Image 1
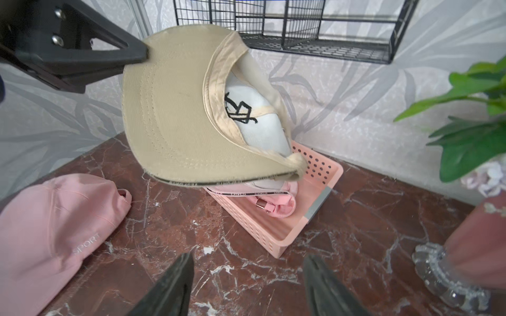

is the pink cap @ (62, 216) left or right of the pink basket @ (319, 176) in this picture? Left
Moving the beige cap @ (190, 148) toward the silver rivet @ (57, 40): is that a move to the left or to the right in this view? Left
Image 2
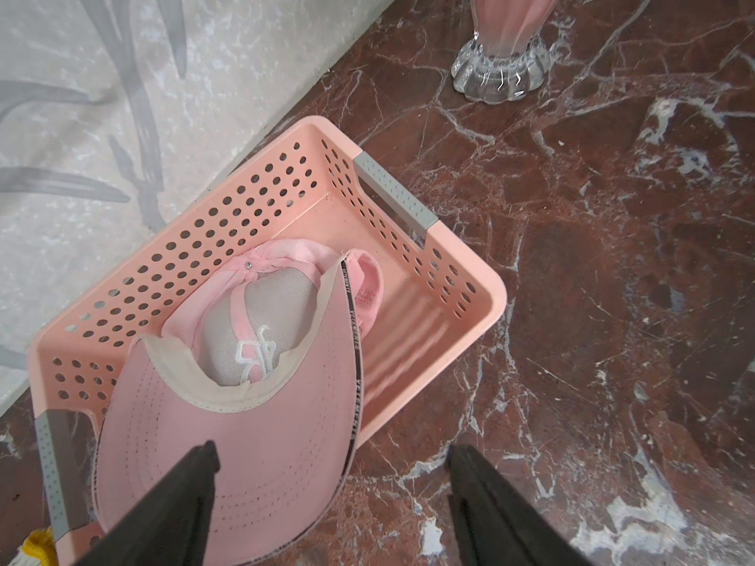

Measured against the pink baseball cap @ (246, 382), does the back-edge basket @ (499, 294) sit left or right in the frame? Right
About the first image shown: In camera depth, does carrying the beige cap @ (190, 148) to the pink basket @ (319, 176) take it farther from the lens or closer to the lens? Farther
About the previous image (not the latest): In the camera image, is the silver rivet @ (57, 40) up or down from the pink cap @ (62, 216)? Up
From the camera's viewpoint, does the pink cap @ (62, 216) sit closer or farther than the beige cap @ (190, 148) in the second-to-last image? Farther
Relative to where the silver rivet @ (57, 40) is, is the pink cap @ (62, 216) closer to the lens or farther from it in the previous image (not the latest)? Farther
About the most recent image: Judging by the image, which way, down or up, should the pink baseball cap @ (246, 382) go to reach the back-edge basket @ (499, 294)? Up
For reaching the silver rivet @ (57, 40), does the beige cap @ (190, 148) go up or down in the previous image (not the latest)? Up
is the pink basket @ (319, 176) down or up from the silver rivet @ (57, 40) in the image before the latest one Down
